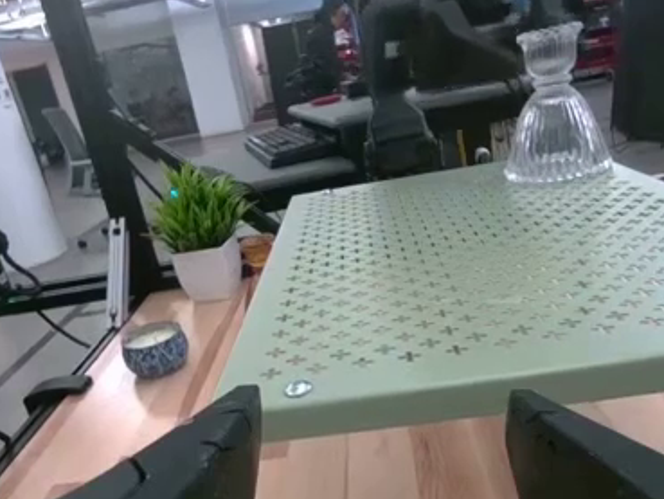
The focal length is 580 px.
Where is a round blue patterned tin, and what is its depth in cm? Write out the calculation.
Pixel: (155, 344)
Edges: (125, 358), (188, 342)
Span in pixels = √((188 − 125)² + (358 − 342)²) = 65 px
Real span ≈ 6.0 cm
Distance from the camera = focal length × real span / span in pixels = 580 × 6.0 / 65 = 53.5 cm
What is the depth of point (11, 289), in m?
0.852
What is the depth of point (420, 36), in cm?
40.6
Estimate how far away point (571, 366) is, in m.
0.176
